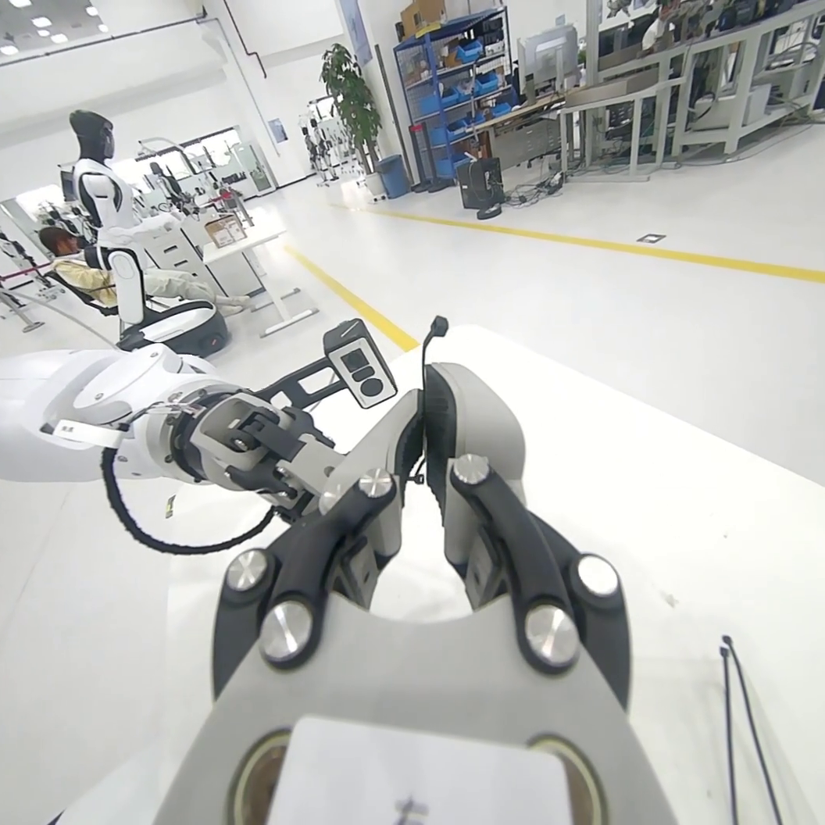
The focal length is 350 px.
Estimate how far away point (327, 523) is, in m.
0.077
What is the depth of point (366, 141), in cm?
479.4
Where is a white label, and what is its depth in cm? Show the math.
Position in the image: (345, 772)
Endpoints: (282, 770), (563, 770)
Size in pixels = 563 - 282 = 281 px
Physical size: about 3.5 cm
Depth = focal length * physical size / size in pixels = 350 * 3.5 / 281 = 4.4 cm
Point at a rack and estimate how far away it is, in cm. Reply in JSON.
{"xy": [432, 61], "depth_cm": 386.0}
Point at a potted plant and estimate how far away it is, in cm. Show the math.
Position in the image: (341, 78)
Endpoints: (338, 116), (373, 99)
Size in pixels = sqrt((373 - 338)^2 + (116 - 99)^2) = 39 px
Physical size: about 51.9 cm
Depth = focal length * physical size / size in pixels = 350 * 51.9 / 39 = 465.8 cm
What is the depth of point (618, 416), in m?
0.434
